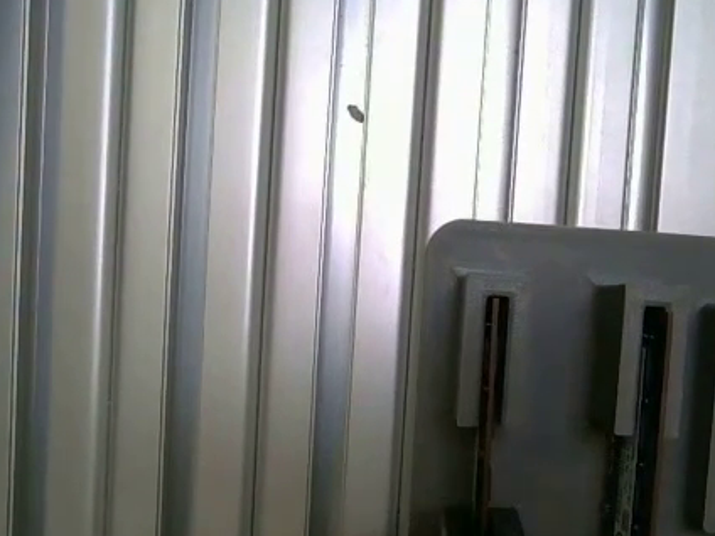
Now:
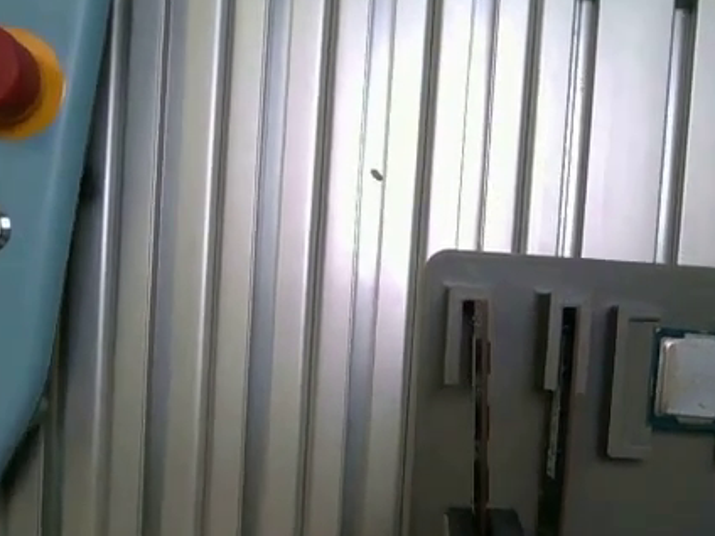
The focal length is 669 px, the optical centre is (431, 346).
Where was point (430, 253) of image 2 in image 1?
[435, 225]
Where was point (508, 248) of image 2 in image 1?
[550, 212]
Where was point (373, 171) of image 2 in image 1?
[350, 106]
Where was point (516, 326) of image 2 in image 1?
[565, 333]
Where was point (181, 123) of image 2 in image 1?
[63, 31]
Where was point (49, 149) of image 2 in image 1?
out of view
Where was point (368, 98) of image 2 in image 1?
out of view
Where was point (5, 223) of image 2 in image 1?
out of view
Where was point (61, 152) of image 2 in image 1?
out of view
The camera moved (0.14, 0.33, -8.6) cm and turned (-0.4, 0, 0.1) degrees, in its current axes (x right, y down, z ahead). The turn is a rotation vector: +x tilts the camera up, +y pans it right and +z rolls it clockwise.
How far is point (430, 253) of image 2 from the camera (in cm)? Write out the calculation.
In image 1: (435, 225)
Lens distortion: small
With the camera's turn undone = (435, 225) rotated by (0.4, 0, -0.1) degrees = (435, 220)
Disparity in y = 220 - 253 = -33 px
Pixels from centre = 220 - 346 = -126 px
Depth = (focal length * move down - pixels from centre * move ahead) / disparity = (669 * 0.33 - (-126) * (-8.6)) / (-33) = (220.77 - 1083.6) / (-33) = -862.83 / (-33) = 26.1 cm
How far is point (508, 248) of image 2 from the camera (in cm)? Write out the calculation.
In image 1: (550, 212)
Lens distortion: small
With the camera's turn undone = (550, 212) rotated by (0.4, 0, -0.1) degrees = (550, 207)
Disparity in x = 550 - 508 = 42 px
Pixels from centre = 550 - 431 = 119 px
Depth = (focal length * move right - pixels from centre * move ahead) / disparity = (669 * 0.14 - 119 * (-8.6)) / 42 = (93.66 - (-1023.4)) / 42 = 1117.06 / 42 = 26.6 cm
